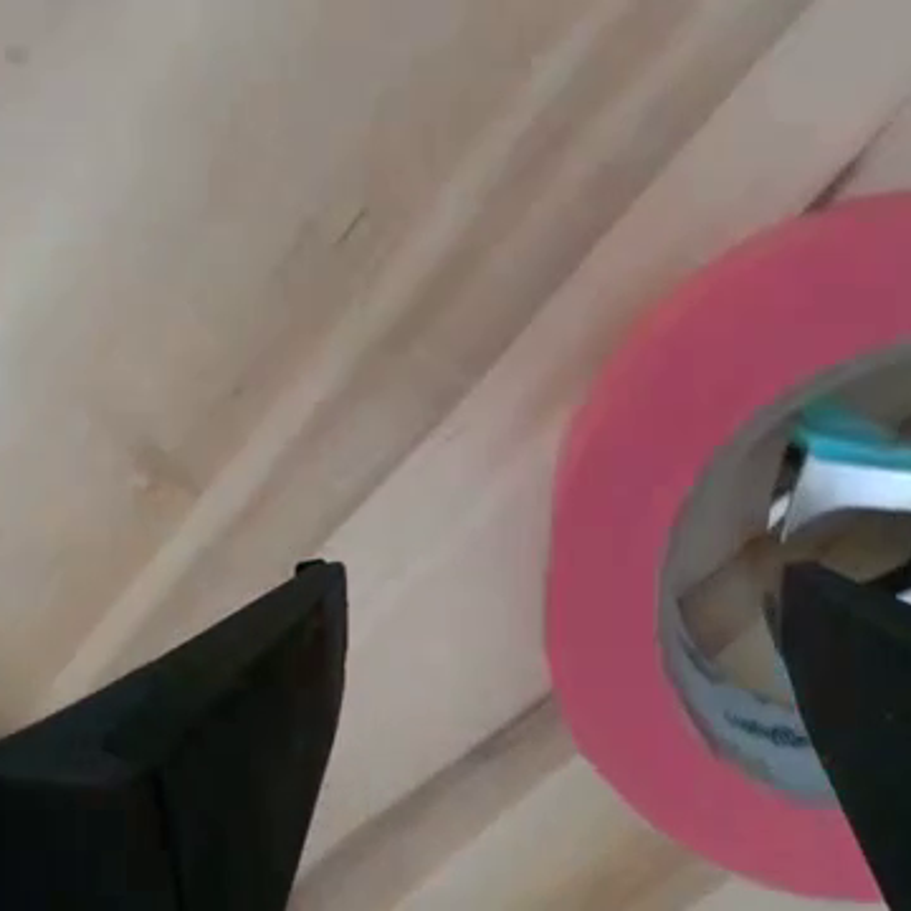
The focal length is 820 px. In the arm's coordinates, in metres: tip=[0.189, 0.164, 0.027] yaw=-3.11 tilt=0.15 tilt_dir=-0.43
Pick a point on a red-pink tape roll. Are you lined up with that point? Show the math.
Red-pink tape roll: at (897, 517)
Spot straight below the gripper: (578, 563)
Error right in the image: about 0.052 m
Error up in the image: about 0.003 m
Image right, in the arm's axes = (cos(yaw), sin(yaw)) = (cos(-3.11), sin(-3.11)) = (-1.000, -0.032)
Image up, in the arm's axes = (-sin(yaw), cos(yaw)) = (0.032, -1.000)
Move = error right * image right + error up * image up = 0.052 * (-1.000, -0.032) + 0.003 * (0.032, -1.000) = (-0.052, -0.005) m
Target = tip + move = (0.189, 0.164) + (-0.052, -0.005) = (0.137, 0.159) m
Distance to move = sqrt((-0.052)^2 + (-0.005)^2) = 0.052 m
Lined up (within 0.02 m)? 0.052 >= 0.02, so no
